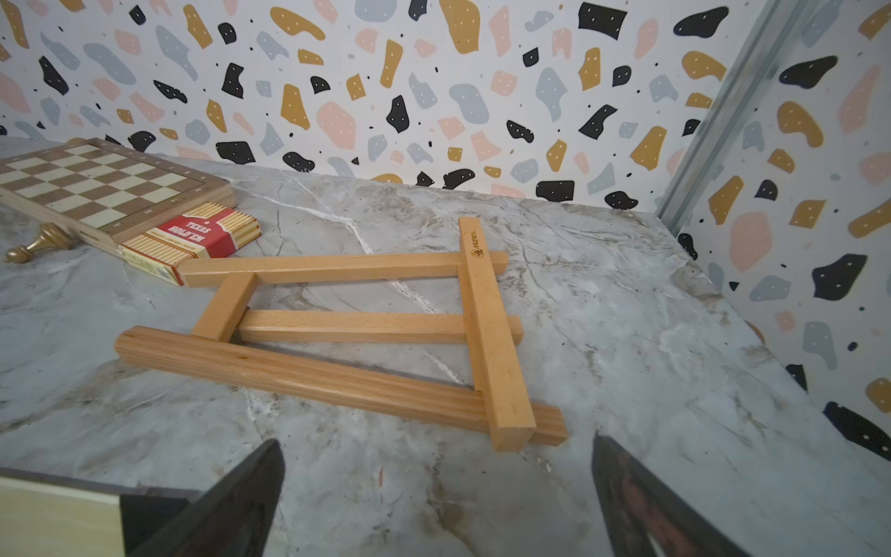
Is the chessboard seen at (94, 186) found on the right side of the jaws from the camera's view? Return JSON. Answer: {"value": false}
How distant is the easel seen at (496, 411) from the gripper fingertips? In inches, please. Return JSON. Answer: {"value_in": 2.9}
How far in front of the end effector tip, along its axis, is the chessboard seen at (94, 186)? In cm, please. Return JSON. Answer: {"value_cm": 26.2}
